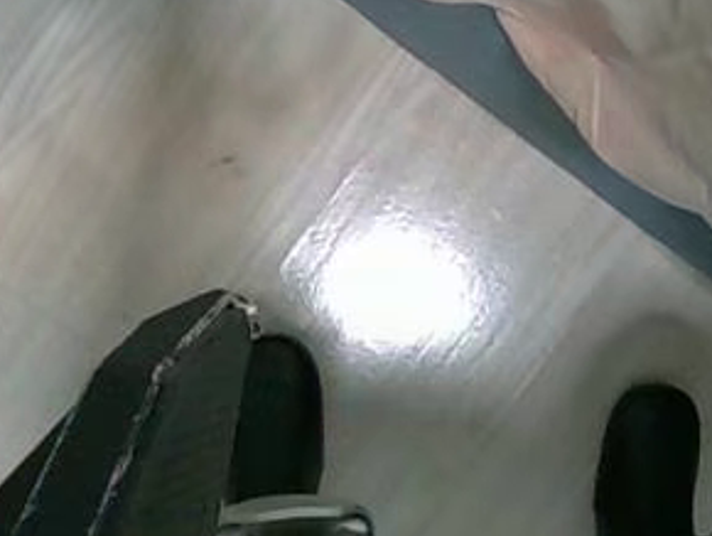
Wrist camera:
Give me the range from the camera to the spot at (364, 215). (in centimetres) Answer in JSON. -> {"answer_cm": 67.0}
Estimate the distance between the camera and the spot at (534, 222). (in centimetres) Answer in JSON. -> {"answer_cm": 66.9}
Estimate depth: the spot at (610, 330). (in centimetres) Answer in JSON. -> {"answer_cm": 67.3}
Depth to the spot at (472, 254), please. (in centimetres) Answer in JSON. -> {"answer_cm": 67.1}
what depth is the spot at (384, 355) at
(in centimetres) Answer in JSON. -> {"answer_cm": 67.1}
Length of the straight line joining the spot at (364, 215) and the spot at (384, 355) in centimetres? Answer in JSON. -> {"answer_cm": 9.4}
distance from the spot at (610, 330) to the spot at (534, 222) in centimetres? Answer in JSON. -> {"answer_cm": 9.1}
